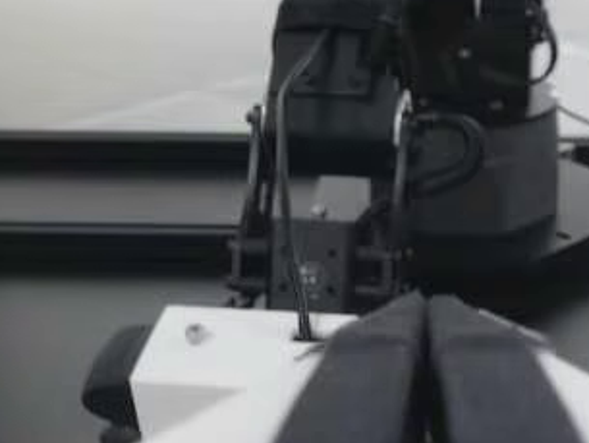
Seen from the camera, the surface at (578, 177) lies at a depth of 81.4 centimetres.
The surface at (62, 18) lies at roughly 99.6 centimetres from the camera.
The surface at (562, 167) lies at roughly 83.0 centimetres from the camera.
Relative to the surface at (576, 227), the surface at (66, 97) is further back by 27.1 centimetres.
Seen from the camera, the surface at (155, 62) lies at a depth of 102.2 centimetres.
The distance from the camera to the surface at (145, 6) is 100.3 centimetres.
